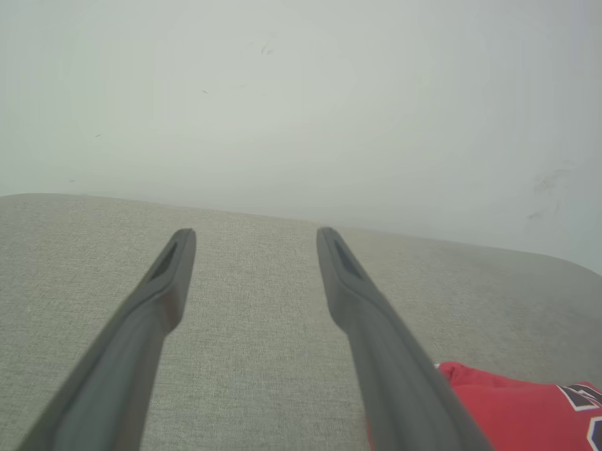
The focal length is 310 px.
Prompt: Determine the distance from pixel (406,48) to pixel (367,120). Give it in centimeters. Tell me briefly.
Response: 14.8 cm

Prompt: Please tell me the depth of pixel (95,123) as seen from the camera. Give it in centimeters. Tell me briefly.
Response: The camera is 57.0 cm from pixel (95,123).

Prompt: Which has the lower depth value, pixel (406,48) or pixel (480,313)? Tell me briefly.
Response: The closer one is pixel (480,313).

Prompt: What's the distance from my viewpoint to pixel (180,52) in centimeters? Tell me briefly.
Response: The depth is 53.6 cm.

